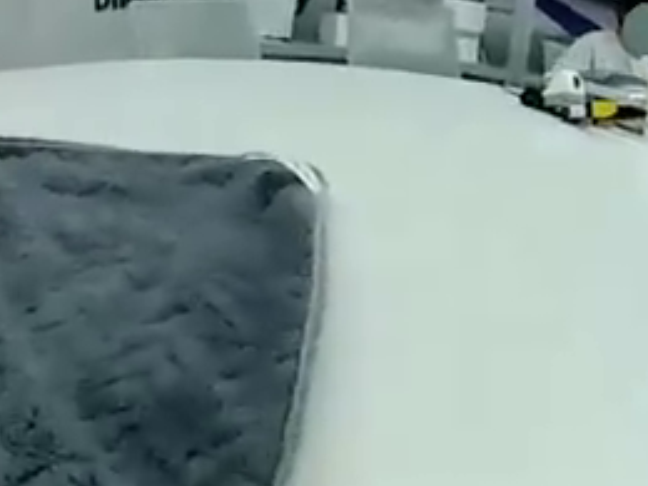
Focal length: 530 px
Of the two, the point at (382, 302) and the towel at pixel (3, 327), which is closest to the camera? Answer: towel at pixel (3, 327)
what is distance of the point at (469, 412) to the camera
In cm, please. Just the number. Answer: 19.8
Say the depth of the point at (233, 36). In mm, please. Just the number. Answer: 1647
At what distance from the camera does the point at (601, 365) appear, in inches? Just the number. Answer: 9.2
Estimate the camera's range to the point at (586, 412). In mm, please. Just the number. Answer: 202
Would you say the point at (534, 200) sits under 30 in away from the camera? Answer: yep
